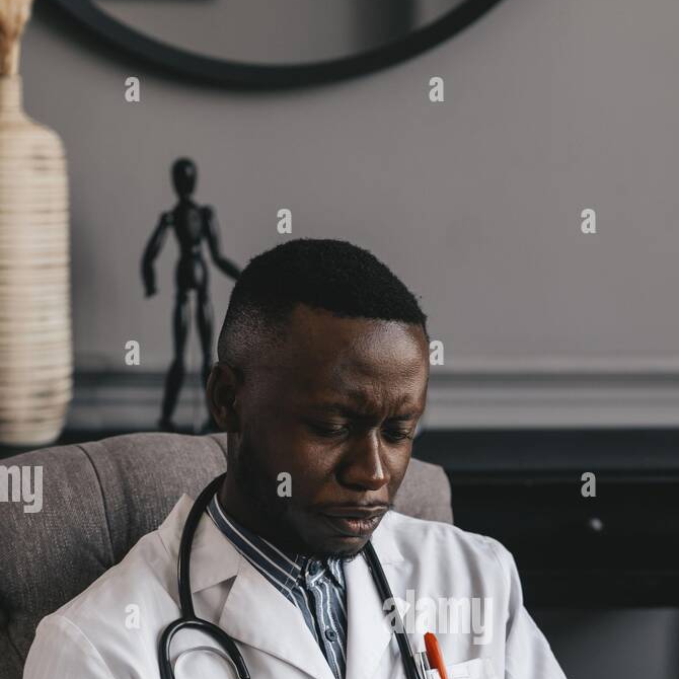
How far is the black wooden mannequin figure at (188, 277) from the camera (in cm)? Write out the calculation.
Opposite edges: (188, 158), (162, 429)
Real span: about 33.3 cm
Span in pixels = sqrt((188 - 162)^2 + (429 - 158)^2) = 272 px
Focal length: about 3370 px
Depth = focal length * real span / span in pixels = 3370 * 33.3 / 272 = 412.6 cm
